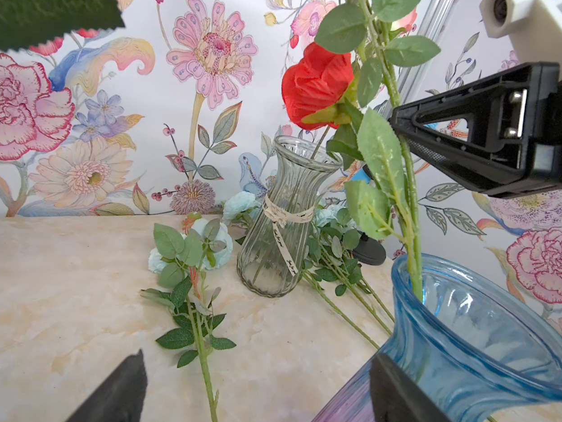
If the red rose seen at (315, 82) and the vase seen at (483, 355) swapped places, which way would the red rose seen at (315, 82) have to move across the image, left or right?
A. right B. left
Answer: A
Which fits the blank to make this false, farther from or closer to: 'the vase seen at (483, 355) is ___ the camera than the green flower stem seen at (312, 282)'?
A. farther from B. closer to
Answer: A
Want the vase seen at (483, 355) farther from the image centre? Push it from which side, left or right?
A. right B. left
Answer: B
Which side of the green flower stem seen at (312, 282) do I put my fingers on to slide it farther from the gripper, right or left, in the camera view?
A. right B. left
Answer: B
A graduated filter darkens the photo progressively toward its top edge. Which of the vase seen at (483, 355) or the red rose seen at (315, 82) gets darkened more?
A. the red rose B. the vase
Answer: A
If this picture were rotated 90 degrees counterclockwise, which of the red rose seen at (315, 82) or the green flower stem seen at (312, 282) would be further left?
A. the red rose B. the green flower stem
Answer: A
